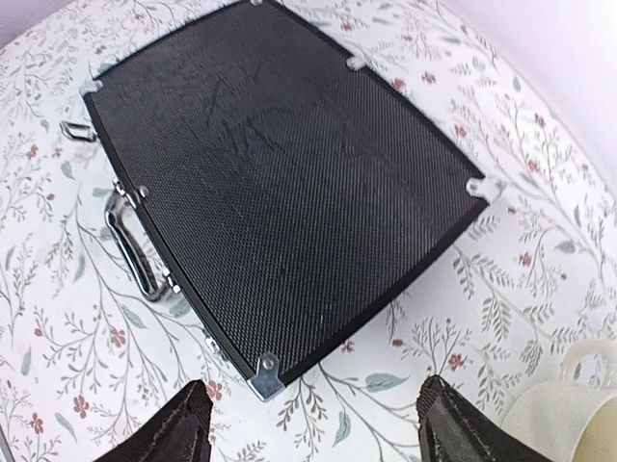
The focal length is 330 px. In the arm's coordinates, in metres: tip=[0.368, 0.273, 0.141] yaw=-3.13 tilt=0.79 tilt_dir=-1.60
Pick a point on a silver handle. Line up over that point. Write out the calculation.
Silver handle: pixel (152, 291)
Spot straight below the gripper: (308, 375)
Gap right in the image ≈ -0.117 m
Gap up in the image ≈ 0.053 m
Image right, in the arm's axes = (cos(yaw), sin(yaw)) = (cos(-3.13), sin(-3.13)) = (-1.000, -0.012)
Image up, in the arm's axes = (-sin(yaw), cos(yaw)) = (0.012, -1.000)
Move = gap right · image right + gap up · image up = -0.117 · (-1.000, -0.012) + 0.053 · (0.012, -1.000) = (0.118, -0.052) m
Target = tip + move = (0.368, 0.273) + (0.118, -0.052) = (0.486, 0.221) m
Length of the move = √(0.118² + (-0.052)²) = 0.129 m
Already lined up (within 0.02 m)? 0.129 ≥ 0.02, so no
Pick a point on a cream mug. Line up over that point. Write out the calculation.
Cream mug: pixel (562, 418)
Spot straight below the gripper: (308, 375)
Gap right in the image ≈ 0.220 m
Gap up in the image ≈ -0.075 m
Image right, in the arm's axes = (cos(yaw), sin(yaw)) = (cos(-3.13), sin(-3.13)) = (-1.000, -0.012)
Image up, in the arm's axes = (-sin(yaw), cos(yaw)) = (0.012, -1.000)
Move = gap right · image right + gap up · image up = 0.220 · (-1.000, -0.012) + (-0.075) · (0.012, -1.000) = (-0.221, 0.072) m
Target = tip + move = (0.368, 0.273) + (-0.221, 0.072) = (0.147, 0.345) m
Length of the move = √((-0.221)² + 0.072²) = 0.232 m
Already lined up (within 0.02 m)? 0.232 ≥ 0.02, so no
